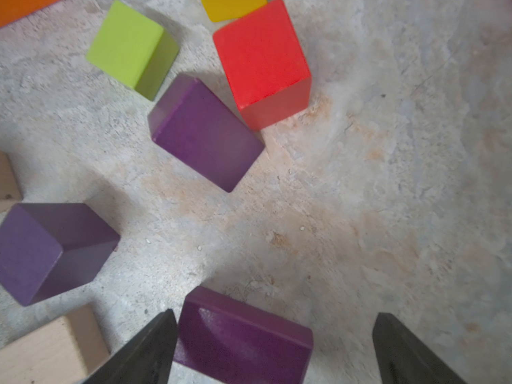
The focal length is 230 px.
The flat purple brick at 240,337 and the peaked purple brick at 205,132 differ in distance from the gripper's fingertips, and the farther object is the peaked purple brick.
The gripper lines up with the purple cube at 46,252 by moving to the left.
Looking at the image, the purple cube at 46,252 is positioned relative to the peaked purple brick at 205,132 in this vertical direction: down.
